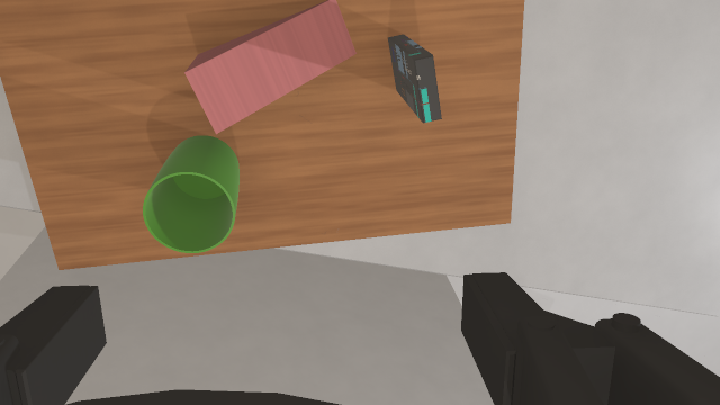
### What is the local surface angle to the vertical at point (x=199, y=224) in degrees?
1°

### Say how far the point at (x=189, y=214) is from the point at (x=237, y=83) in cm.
10.9 cm

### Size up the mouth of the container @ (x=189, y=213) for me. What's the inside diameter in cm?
5.3 cm

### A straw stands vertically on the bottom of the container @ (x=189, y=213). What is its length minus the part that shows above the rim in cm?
8.1 cm

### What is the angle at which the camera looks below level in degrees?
65°

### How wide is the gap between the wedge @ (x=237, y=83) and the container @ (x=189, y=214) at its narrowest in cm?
2.1 cm

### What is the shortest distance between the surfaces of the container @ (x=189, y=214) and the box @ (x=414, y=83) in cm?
12.8 cm

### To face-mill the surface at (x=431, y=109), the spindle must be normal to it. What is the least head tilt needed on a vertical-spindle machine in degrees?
0°

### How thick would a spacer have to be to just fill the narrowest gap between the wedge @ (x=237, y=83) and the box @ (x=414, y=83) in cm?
2.4 cm

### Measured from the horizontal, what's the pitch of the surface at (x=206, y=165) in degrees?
90°

